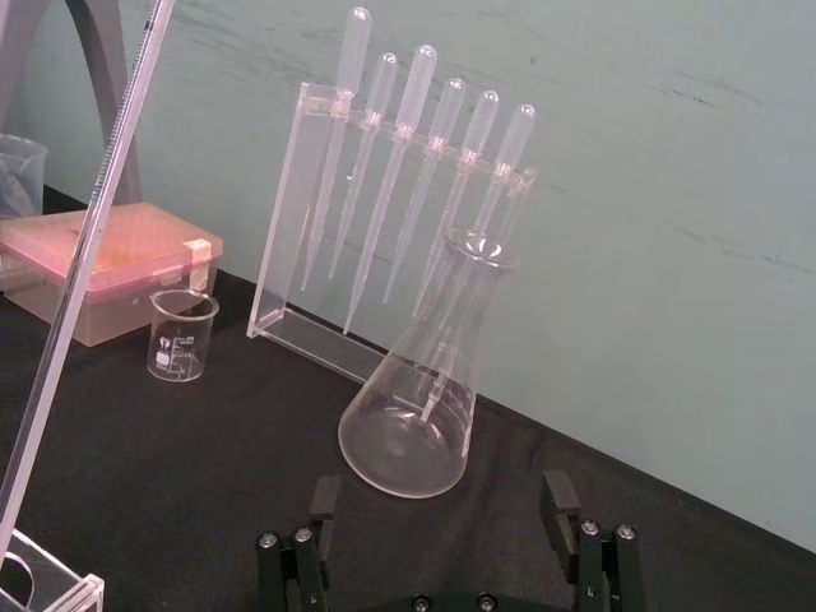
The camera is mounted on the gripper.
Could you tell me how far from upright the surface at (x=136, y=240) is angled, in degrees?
89
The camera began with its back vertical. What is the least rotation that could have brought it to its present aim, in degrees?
25
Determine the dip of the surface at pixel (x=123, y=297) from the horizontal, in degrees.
86
